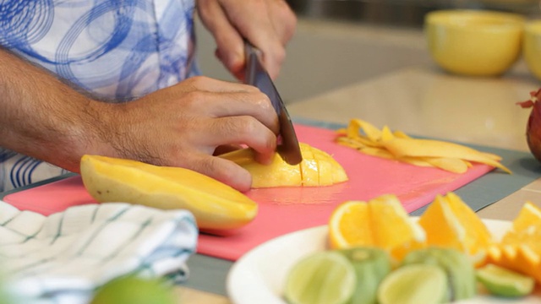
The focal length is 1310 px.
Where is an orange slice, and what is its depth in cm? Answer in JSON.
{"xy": [375, 226], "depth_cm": 87.3}
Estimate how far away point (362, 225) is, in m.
0.890
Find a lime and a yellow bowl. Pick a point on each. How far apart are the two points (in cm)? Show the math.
Lime: pixel (505, 281), depth ~ 80.7 cm
Yellow bowl: pixel (474, 40), depth ~ 172.9 cm
Offset in the image plane ~ 25.8 cm
Depth offset = 172.9 - 80.7 = 92.2 cm
Distance = sqrt(offset in the image plane**2 + depth offset**2) = sqrt(25.8**2 + 92.2**2) = 95.7 cm
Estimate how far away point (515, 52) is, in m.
1.757
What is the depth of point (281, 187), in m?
1.113
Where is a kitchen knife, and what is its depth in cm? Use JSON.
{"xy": [277, 104], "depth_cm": 112.6}
